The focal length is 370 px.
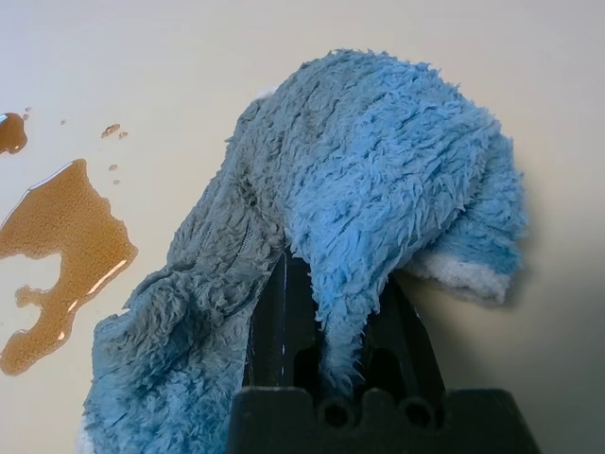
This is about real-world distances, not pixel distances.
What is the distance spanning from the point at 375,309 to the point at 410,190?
2.9cm

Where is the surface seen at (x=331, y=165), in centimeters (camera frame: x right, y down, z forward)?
(0.9, -1.6, 9.6)

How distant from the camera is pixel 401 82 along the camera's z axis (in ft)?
0.32

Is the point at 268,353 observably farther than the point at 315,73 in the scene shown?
No

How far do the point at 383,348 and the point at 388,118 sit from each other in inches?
2.18

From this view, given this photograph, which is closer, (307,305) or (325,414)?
(325,414)

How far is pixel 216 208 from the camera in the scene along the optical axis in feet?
0.39

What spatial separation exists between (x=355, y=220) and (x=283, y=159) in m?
0.03

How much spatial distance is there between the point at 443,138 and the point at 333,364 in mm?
60

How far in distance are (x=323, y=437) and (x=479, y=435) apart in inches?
0.94

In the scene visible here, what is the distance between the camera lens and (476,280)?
0.335 feet

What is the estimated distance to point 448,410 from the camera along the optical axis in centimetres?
6.1

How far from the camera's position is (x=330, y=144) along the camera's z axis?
0.10 m

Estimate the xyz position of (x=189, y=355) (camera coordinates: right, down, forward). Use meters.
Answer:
(-0.030, 0.036, 0.104)

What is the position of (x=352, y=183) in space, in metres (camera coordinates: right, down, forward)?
(0.013, -0.010, 0.091)

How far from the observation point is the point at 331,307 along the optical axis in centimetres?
8.5

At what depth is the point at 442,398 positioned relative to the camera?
0.206 feet

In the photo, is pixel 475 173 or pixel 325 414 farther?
pixel 475 173

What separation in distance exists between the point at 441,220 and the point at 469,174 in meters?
0.01

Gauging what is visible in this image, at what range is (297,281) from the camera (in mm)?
93

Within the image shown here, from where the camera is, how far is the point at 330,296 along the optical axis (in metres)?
0.09
